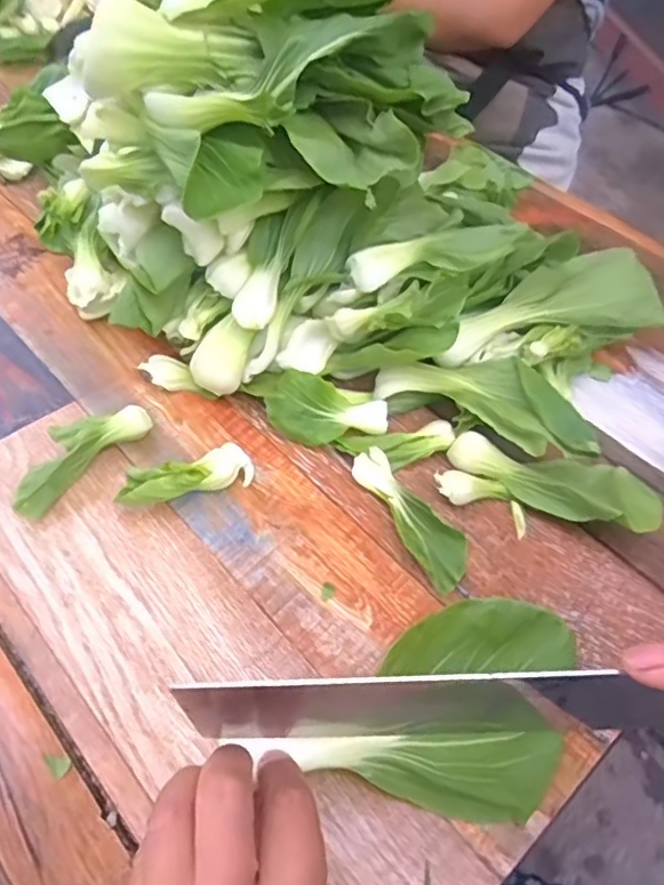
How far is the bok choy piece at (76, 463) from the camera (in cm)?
39.2
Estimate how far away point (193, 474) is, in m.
0.376
